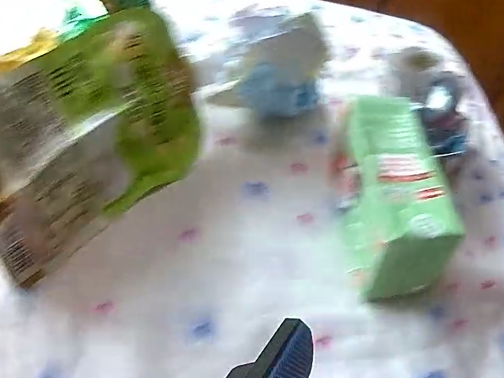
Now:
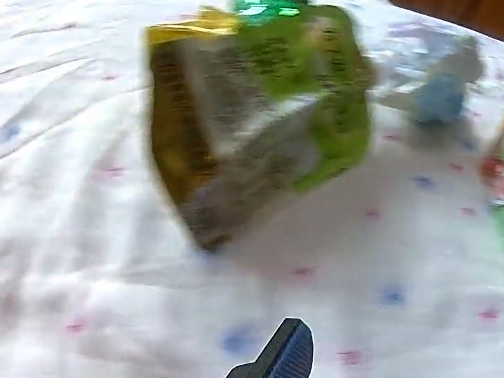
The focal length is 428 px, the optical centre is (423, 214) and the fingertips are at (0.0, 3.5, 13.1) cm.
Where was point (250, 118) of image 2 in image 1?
[45, 148]
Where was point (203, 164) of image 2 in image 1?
out of view
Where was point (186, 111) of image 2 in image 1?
out of view
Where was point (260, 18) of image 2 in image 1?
[73, 34]
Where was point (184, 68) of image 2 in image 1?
out of view
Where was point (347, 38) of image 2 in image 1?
[159, 40]
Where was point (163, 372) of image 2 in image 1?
out of view
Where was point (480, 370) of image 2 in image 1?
out of view
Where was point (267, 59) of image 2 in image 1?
[66, 80]
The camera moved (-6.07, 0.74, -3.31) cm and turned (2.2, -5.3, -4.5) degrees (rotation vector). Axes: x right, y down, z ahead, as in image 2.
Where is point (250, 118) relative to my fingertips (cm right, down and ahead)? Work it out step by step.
In image 1: (45, 148)
Lens distortion: too large to triangulate
Depth by eye: about 15.7 cm
Right of the camera: about -6.8 cm
Down from the camera: about -3.8 cm
Offset = (right, down, depth) - fingertips = (-6.8, -3.8, 15.7) - (0.0, 3.5, 13.1) = (-6.8, -7.3, 2.6) cm
Between the fingers? no
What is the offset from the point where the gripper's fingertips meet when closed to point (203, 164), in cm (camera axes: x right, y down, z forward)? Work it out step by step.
In image 1: out of view, so can't triangulate
Depth by eye: about 13.8 cm
Right of the camera: about -7.9 cm
Down from the camera: about -1.8 cm
Offset = (right, down, depth) - fingertips = (-7.9, -1.8, 13.8) - (0.0, 3.5, 13.1) = (-7.9, -5.3, 0.7) cm
Between the fingers? no
